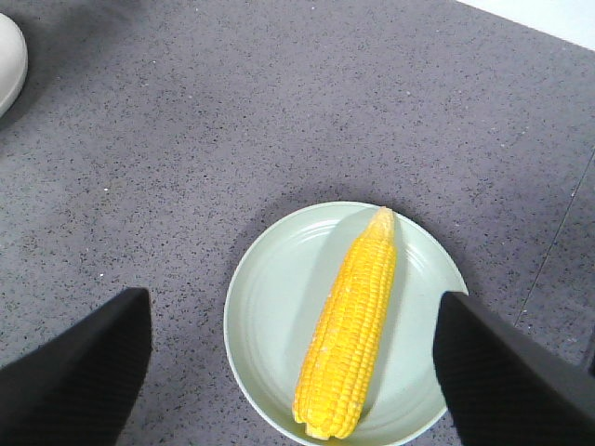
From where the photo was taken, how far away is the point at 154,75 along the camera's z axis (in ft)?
1.695

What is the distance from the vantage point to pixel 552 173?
433 mm

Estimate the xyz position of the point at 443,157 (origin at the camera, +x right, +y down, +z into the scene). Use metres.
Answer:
(0.141, -0.048, 0.448)

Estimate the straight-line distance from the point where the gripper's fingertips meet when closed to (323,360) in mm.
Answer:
229

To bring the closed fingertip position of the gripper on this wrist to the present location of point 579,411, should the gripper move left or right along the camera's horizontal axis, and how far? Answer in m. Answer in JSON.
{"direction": "right", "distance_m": 0.042}

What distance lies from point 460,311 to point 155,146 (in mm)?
423

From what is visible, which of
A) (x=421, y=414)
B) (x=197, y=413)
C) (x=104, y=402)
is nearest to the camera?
(x=104, y=402)

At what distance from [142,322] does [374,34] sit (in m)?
0.478

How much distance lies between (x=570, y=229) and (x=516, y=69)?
7.08 inches

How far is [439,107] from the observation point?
18.57 inches

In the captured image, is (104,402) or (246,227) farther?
(246,227)

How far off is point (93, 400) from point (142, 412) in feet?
1.060

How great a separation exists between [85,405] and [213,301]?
0.326m

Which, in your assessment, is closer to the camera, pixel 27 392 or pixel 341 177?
pixel 27 392

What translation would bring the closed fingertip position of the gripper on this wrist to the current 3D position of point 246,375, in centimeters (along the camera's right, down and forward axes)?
(-4.0, 10.1, 23.8)

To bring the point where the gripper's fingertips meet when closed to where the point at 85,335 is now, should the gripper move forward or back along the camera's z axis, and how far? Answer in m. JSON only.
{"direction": "back", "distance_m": 0.031}

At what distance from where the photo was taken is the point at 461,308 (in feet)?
0.349

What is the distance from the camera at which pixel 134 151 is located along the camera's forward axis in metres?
0.476

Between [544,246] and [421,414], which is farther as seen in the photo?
[544,246]

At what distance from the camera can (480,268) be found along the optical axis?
40.2cm

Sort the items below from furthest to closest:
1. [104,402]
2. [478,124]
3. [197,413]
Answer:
[478,124]
[197,413]
[104,402]

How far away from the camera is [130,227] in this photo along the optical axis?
0.440 metres

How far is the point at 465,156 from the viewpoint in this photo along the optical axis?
17.58 inches

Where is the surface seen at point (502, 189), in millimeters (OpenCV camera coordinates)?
(190, -17, 430)

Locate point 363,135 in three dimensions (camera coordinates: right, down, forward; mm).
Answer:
(67, -73, 465)

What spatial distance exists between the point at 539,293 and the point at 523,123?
17.0 cm

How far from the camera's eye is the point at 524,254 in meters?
0.404
